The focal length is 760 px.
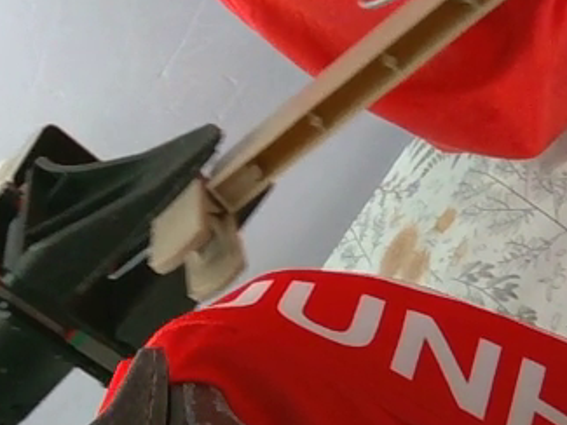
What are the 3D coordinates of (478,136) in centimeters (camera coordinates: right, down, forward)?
(10.9, -4.2, 45.7)

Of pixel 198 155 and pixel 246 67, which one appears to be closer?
pixel 198 155

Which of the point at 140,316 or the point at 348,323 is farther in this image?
the point at 140,316

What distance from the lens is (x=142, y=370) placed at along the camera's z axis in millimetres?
121

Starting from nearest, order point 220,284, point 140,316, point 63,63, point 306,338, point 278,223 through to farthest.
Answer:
point 306,338
point 220,284
point 140,316
point 63,63
point 278,223

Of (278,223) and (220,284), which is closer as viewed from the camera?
(220,284)

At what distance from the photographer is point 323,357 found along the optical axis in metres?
0.15

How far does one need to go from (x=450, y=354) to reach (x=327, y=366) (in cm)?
2.4

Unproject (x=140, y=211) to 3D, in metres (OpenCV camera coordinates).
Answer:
(-0.047, 0.000, 0.244)

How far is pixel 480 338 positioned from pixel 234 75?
0.56m

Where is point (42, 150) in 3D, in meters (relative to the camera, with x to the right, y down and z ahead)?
(-0.116, -0.030, 0.357)

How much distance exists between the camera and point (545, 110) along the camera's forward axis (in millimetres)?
427

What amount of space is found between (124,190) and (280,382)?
0.14 meters

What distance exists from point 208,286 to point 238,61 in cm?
48.2

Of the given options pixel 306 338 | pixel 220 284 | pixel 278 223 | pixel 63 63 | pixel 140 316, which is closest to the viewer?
pixel 306 338

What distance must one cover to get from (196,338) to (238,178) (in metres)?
0.11

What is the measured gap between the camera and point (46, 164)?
315mm

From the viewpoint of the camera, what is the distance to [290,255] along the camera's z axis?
2.461ft

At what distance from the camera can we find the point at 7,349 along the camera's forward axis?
26.8cm

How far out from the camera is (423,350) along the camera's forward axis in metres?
0.15

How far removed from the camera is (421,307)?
15.5cm

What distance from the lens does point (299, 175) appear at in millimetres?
721

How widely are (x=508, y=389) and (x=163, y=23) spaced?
57.3 centimetres
